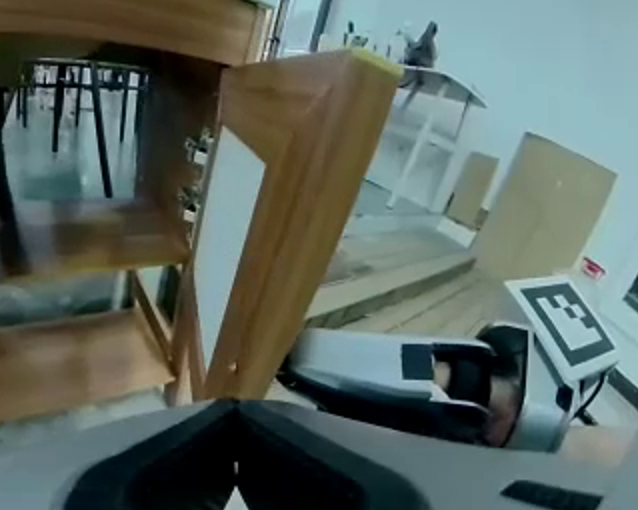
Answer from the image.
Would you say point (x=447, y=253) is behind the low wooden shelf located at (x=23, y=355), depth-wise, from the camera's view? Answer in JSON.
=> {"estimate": true}
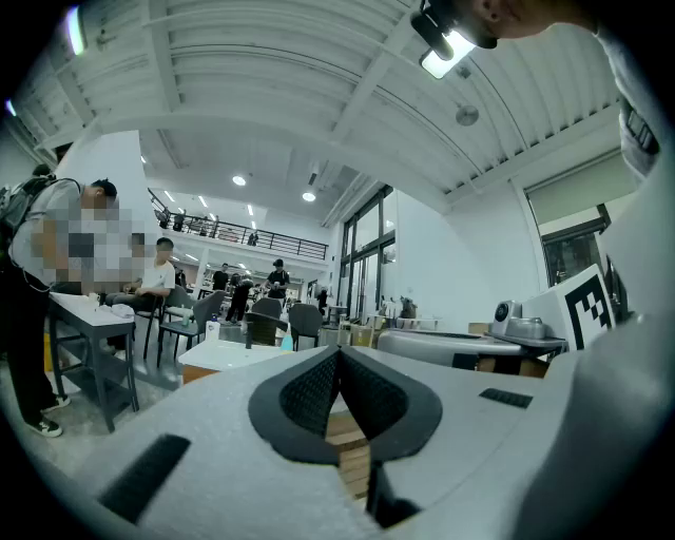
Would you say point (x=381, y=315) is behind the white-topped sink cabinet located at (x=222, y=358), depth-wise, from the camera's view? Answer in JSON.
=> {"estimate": true}
